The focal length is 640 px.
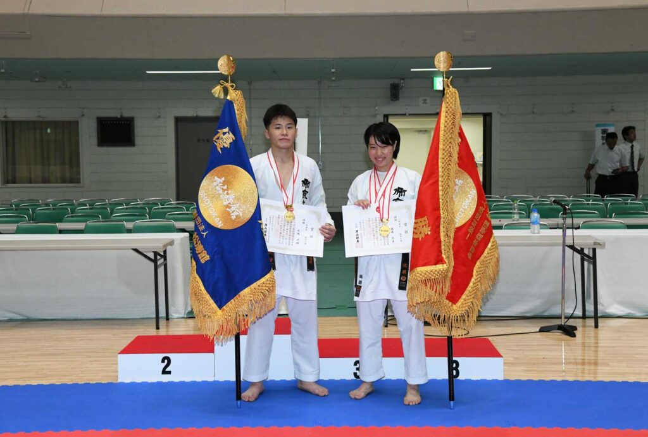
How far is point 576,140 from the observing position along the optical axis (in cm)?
1452

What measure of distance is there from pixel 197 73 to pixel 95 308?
8.50 meters

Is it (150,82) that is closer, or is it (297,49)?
(297,49)

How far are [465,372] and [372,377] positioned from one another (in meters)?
0.67

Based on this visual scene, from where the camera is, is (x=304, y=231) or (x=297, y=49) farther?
(x=297, y=49)

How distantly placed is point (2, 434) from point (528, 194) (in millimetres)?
13230

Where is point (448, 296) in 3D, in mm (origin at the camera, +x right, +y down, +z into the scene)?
(642, 400, 3291)

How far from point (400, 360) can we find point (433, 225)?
1002 mm

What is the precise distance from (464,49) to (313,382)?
29.0 ft

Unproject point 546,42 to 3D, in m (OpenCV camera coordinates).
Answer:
(3.87, -3.06, 11.10)

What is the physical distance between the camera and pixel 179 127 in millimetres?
14961

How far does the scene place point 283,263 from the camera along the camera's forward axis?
3.51m

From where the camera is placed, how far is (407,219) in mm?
3385

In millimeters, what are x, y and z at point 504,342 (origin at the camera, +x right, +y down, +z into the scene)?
(1399, 963, 4938)

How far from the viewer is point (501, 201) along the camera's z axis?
32.2ft

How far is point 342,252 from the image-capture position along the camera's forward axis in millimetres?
9875

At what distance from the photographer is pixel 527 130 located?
14586 millimetres

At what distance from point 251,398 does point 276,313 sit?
47 cm

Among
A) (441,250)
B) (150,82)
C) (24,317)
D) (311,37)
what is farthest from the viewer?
(150,82)

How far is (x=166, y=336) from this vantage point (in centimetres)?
423

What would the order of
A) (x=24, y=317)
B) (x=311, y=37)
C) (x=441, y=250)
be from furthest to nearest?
(x=311, y=37) > (x=24, y=317) > (x=441, y=250)

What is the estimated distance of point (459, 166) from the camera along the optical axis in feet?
11.0

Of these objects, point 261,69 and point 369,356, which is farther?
point 261,69
